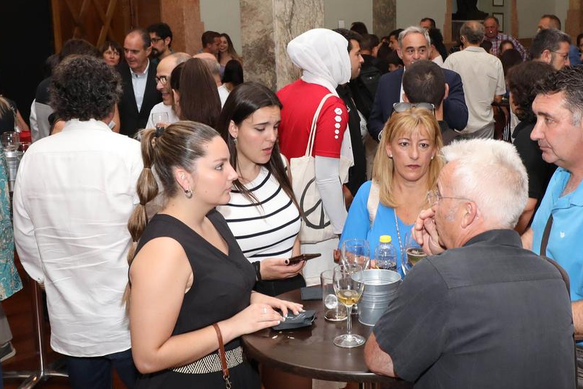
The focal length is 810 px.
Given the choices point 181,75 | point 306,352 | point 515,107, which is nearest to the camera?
point 306,352

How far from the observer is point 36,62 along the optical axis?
10.8 meters

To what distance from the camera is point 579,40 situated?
9.20m

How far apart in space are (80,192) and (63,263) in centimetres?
28

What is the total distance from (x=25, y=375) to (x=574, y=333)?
10.4 feet

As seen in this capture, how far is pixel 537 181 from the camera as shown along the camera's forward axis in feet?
12.6

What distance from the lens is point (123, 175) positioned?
2919mm

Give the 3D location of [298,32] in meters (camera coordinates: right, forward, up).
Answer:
(0.06, 5.50, 1.11)

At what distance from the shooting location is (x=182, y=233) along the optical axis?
211 cm

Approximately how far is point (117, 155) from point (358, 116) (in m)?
2.78

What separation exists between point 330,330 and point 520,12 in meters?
12.4

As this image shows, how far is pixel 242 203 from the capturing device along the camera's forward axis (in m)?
2.78

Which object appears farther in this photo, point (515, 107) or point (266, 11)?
point (266, 11)

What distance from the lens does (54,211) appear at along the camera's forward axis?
294 centimetres

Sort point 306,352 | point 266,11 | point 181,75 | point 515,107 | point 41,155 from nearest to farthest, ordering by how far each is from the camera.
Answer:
point 306,352
point 41,155
point 181,75
point 515,107
point 266,11

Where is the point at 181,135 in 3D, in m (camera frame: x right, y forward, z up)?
(-0.28, 2.17, 0.16)

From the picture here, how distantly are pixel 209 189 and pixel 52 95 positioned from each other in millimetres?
1004

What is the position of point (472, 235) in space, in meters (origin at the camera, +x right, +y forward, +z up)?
(0.42, 1.81, -0.09)

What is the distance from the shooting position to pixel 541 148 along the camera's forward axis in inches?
95.8

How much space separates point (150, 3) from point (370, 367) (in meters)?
9.96

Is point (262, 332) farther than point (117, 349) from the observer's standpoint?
No

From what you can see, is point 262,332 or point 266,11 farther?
point 266,11

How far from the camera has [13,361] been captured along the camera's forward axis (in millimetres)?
4674
